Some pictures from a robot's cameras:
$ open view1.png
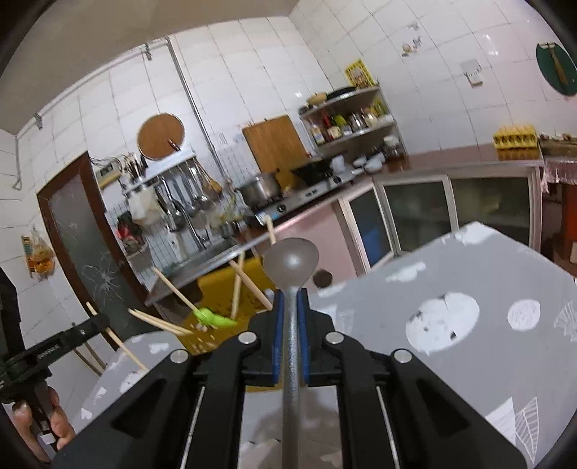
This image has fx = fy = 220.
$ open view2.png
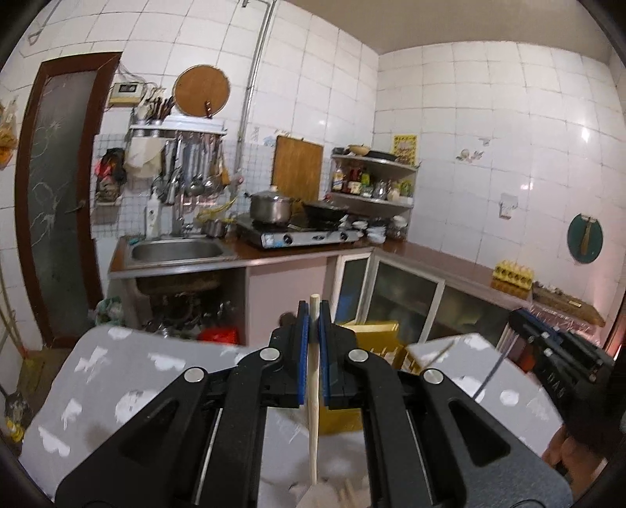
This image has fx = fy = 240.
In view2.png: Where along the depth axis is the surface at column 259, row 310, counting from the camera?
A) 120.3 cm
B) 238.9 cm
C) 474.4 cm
A
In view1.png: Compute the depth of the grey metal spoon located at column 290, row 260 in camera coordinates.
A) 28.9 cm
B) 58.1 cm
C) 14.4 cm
C
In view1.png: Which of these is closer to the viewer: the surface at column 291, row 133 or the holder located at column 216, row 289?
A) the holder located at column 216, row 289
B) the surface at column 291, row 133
A
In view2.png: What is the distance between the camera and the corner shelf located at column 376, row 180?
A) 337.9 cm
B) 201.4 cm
B
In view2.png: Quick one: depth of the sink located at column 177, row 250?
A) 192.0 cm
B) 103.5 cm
B
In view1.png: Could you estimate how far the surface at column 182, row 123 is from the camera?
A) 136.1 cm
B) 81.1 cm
A
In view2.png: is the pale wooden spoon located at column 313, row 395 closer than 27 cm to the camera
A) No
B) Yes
B
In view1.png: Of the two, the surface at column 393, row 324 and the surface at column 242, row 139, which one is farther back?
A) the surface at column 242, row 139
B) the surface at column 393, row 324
A
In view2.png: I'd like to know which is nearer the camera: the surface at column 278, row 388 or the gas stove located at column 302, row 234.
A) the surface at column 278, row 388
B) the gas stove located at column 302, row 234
A
